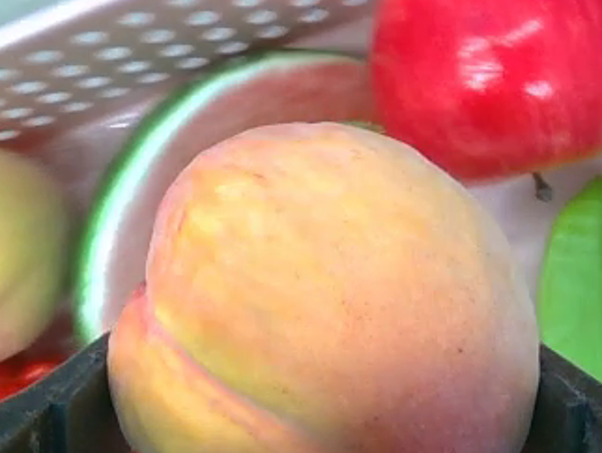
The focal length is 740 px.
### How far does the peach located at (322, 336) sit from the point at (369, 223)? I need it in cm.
Approximately 1.7cm

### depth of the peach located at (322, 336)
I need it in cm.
Approximately 9.7cm

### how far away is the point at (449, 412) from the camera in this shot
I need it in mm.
Approximately 100mm

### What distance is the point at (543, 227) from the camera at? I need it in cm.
Approximately 25.7cm

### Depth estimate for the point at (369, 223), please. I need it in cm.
Approximately 10.3cm

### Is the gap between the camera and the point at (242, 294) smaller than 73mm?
No

